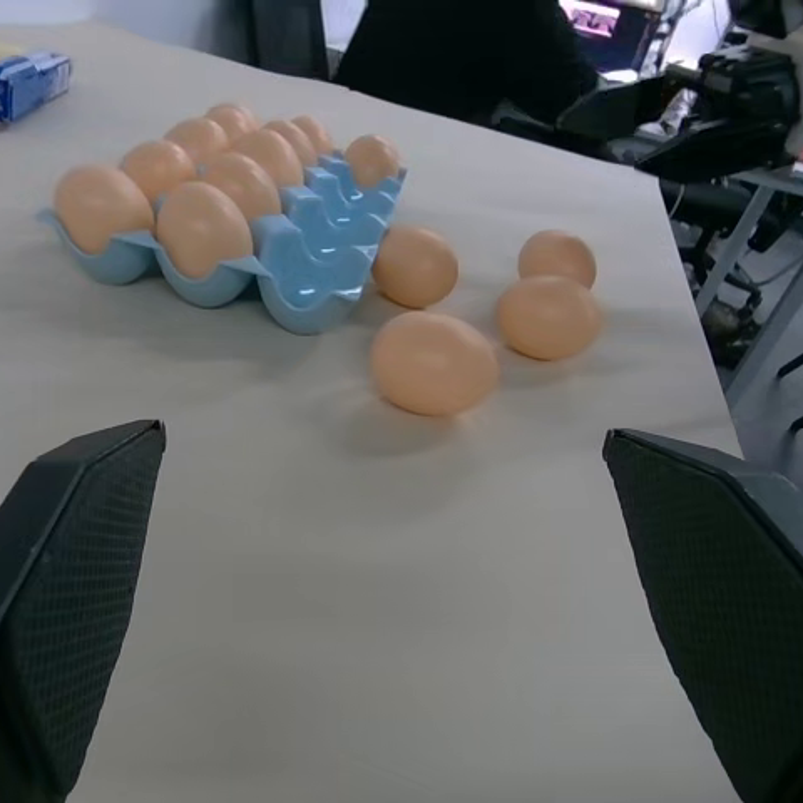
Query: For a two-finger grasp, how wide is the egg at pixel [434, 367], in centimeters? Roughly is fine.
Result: It measures about 5 cm.
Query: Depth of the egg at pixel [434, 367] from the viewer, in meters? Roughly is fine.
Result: Roughly 0.24 m from the viewpoint.
